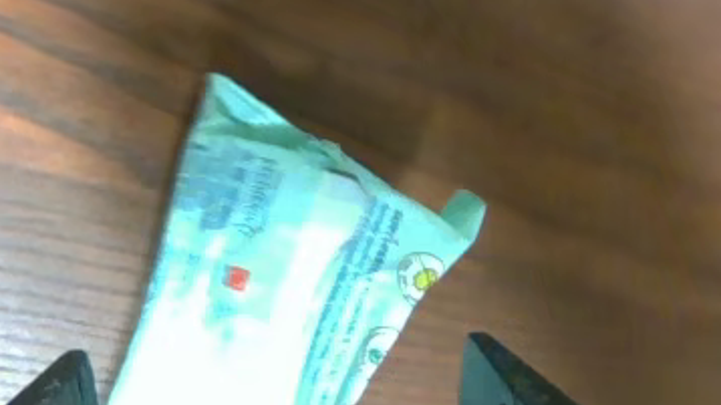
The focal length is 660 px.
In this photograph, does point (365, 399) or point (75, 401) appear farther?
point (365, 399)

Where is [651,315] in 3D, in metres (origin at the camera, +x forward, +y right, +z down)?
(0.255, 0.103, 0.040)

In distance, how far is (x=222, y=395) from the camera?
0.165m

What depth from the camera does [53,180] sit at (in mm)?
161

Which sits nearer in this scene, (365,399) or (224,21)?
(224,21)

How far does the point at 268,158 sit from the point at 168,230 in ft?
0.108

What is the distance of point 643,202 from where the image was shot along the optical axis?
0.249m

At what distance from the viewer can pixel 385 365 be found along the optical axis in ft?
0.685

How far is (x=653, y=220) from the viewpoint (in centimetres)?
25.2

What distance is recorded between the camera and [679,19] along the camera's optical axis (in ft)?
0.822

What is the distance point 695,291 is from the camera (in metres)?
0.264

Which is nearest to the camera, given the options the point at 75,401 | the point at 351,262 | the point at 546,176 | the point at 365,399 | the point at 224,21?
the point at 75,401

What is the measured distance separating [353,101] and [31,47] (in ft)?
0.301

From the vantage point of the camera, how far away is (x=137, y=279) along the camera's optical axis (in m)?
0.173

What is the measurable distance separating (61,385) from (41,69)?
0.107 metres

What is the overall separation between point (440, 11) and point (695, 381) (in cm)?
17.1

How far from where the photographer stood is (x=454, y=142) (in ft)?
0.699

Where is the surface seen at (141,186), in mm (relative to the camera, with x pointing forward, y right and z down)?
(171, -59, -4)

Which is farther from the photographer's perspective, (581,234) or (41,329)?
(581,234)

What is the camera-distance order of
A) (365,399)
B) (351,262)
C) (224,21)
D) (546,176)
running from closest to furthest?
(351,262)
(224,21)
(365,399)
(546,176)

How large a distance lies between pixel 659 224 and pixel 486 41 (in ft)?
0.318

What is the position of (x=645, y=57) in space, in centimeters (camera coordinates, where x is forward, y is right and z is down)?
(24.5, 9.9, -5.2)
